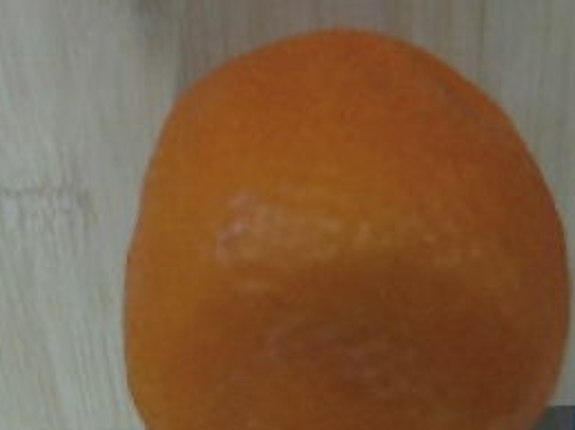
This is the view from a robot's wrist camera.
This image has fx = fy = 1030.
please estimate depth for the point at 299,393 ~137 millimeters
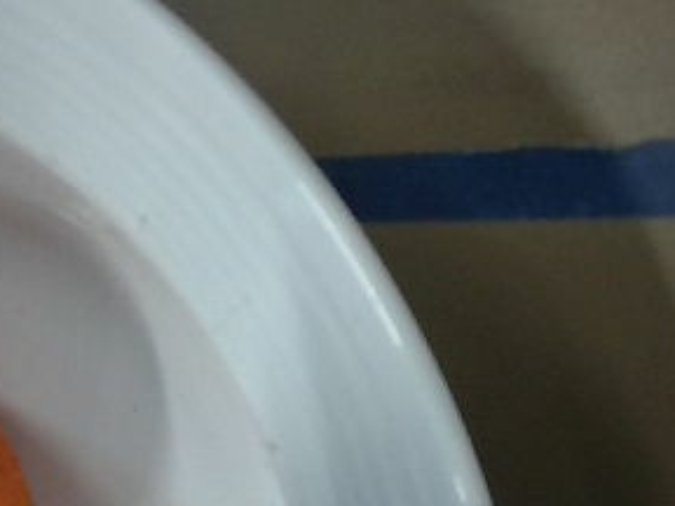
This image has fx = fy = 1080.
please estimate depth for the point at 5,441 ~194 millimeters
